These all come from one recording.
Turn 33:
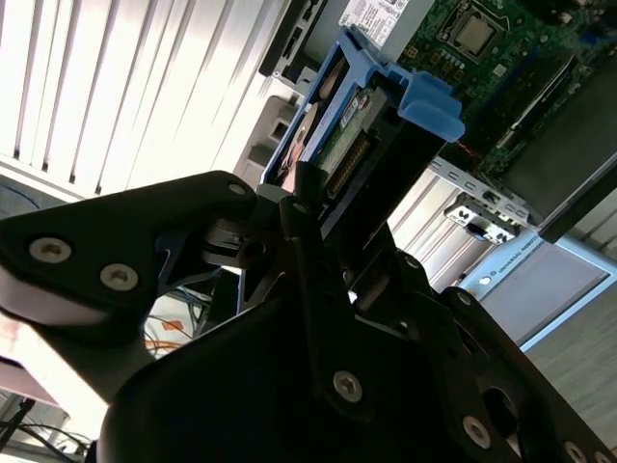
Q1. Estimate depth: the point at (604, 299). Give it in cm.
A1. 179.0 cm

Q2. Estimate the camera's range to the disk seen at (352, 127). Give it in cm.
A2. 14.2 cm

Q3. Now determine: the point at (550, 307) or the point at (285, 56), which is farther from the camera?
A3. The point at (550, 307)

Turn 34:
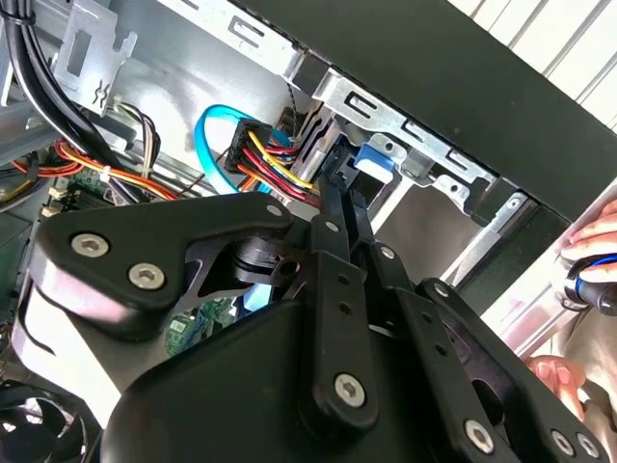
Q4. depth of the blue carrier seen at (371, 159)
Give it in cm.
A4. 15.6 cm

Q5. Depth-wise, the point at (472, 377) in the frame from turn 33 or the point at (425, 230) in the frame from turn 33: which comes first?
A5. The point at (472, 377) in the frame from turn 33

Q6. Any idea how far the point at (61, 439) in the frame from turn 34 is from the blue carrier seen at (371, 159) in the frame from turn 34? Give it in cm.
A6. 36.0 cm

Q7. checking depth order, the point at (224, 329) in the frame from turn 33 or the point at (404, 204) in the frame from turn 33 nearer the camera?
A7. The point at (224, 329) in the frame from turn 33

